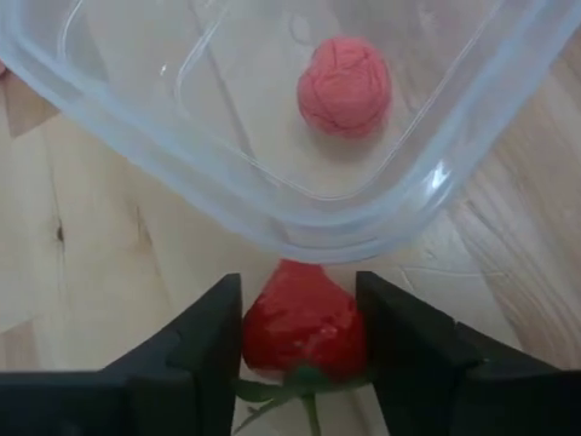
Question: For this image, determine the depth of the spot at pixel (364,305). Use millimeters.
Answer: About 96 millimeters

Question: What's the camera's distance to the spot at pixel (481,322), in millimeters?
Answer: About 101 millimeters

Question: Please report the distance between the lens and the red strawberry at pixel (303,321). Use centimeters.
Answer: About 8.7 centimeters

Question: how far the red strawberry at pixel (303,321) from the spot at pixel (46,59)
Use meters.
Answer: About 0.143 meters

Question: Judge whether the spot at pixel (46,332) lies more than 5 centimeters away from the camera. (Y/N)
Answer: Y

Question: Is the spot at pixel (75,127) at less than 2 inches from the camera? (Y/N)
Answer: N

